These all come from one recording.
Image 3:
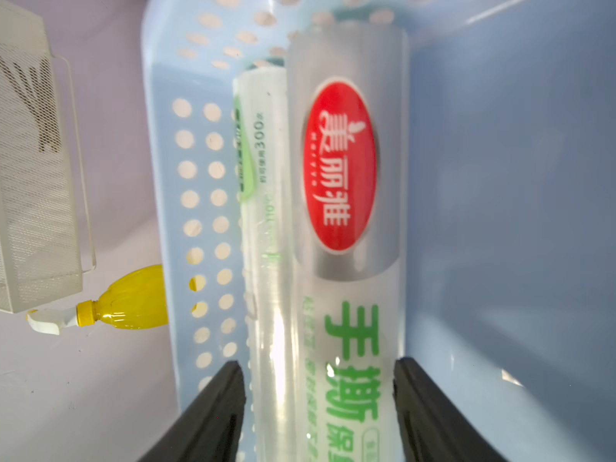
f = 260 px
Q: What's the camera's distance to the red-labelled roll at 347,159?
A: The camera sees the red-labelled roll at 347,159 at a depth of 87mm.
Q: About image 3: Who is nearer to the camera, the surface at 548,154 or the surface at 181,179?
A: Of the surface at 548,154 and the surface at 181,179, the lower depth value goes to the surface at 548,154.
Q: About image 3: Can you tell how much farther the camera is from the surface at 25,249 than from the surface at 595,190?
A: With the surface at 595,190 set to zero depth, the surface at 25,249 sits at 247mm.
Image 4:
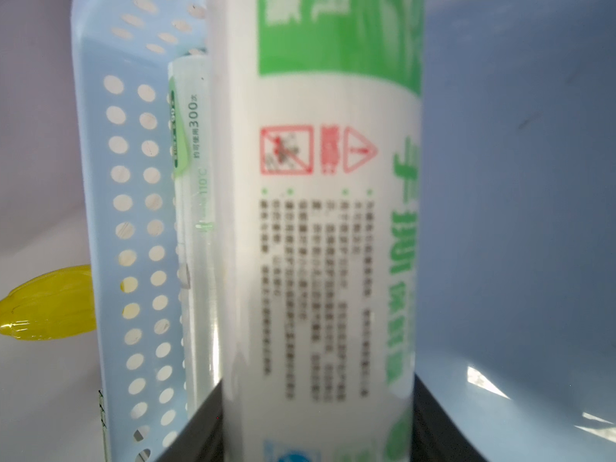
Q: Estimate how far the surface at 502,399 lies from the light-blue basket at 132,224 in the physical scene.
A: The direct distance between the light-blue basket at 132,224 and the surface at 502,399 works out to 205mm.
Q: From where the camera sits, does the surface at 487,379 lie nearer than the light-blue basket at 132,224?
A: Yes
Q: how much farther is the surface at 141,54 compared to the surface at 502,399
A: The offset in depth of the surface at 141,54 relative to the surface at 502,399 is 54mm.
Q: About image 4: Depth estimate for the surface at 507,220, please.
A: The distance between the lens and the surface at 507,220 is 92mm.
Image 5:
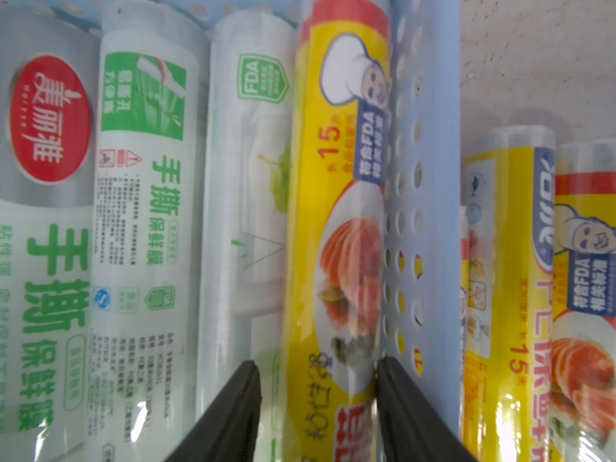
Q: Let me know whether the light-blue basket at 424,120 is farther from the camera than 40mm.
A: Yes
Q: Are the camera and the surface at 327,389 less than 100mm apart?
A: Yes
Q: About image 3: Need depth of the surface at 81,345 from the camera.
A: The depth at the surface at 81,345 is 480mm.
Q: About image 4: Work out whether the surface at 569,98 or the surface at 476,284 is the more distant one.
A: Ranking the surface at 569,98 and the surface at 476,284 by depth, the farther comes out as the surface at 476,284.
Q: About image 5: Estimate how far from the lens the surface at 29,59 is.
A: The z-distance from the camera to the surface at 29,59 is 119mm.
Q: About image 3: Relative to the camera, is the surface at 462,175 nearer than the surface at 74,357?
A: Yes
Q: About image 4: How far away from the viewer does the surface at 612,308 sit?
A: The camera is separated from the surface at 612,308 by 77mm.
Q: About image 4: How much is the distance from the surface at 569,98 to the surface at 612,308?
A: The distance separating the surface at 569,98 and the surface at 612,308 is roughly 63mm.
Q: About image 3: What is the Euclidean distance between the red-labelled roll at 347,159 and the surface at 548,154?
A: In the real scene, the red-labelled roll at 347,159 and the surface at 548,154 are separated by 61mm, point to point.
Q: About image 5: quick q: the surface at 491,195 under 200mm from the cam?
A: Yes
